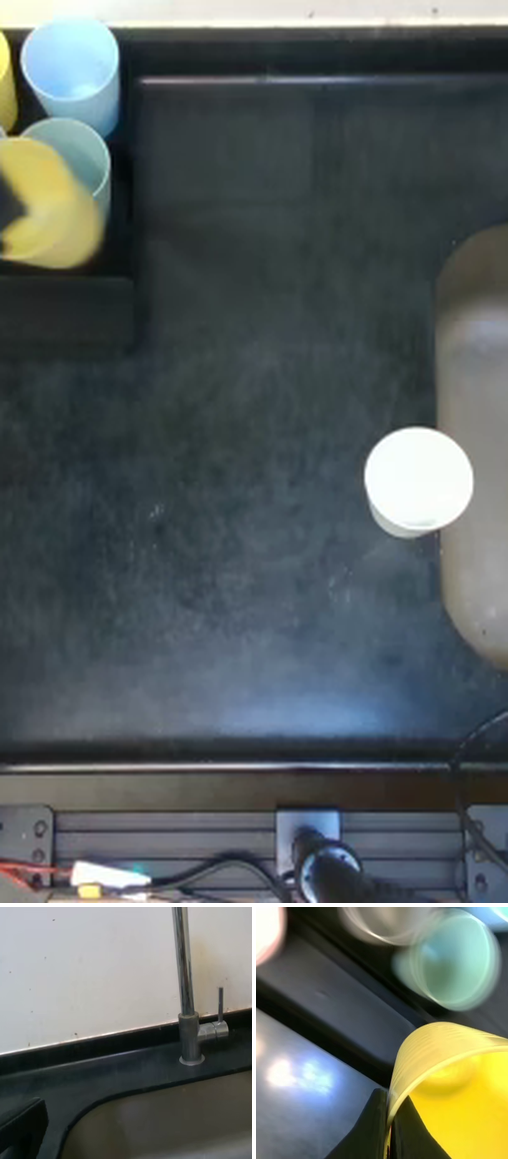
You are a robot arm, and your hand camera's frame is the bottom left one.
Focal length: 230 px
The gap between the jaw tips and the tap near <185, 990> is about 324 millimeters.
